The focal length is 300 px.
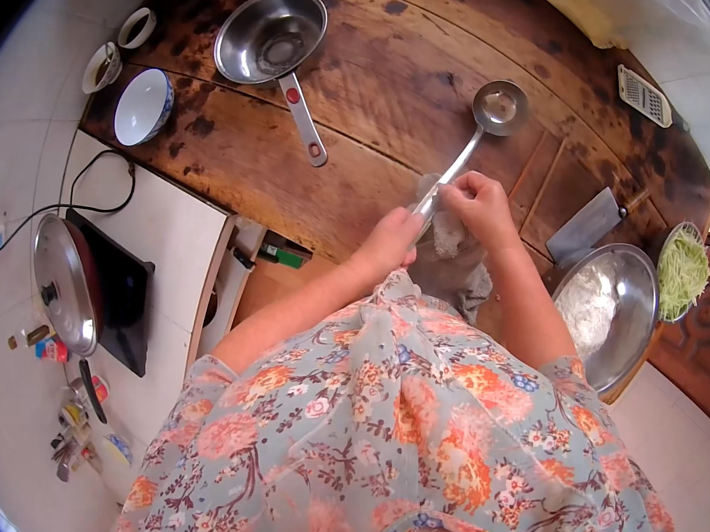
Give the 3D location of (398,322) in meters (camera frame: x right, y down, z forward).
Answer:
(0.027, 0.035, 0.183)

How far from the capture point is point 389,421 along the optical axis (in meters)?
0.125

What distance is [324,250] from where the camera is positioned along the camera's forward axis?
48.5 centimetres

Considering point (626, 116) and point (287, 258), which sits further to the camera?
point (287, 258)

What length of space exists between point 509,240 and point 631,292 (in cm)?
38.7

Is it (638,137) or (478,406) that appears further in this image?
(638,137)

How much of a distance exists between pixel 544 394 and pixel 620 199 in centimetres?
51.4

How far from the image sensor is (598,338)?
43.0 centimetres

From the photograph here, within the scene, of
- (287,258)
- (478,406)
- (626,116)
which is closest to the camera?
(478,406)

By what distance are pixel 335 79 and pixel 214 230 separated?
0.317m

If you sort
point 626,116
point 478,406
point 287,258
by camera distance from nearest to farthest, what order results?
1. point 478,406
2. point 626,116
3. point 287,258

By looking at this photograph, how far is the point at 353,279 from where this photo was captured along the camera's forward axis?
1.010 feet

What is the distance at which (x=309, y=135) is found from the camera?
371 mm

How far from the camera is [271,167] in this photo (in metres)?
0.460

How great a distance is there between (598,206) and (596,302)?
18.0cm

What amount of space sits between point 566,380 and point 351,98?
0.483 m

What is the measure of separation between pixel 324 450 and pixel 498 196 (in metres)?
0.314

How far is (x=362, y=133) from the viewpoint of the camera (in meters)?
0.435

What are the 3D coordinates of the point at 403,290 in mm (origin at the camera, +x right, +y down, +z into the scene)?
(38, 19, 234)

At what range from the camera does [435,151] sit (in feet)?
1.412

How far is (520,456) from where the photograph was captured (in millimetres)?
111

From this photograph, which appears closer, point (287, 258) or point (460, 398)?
point (460, 398)

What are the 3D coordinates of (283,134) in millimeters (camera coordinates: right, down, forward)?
(-121, -215, 446)
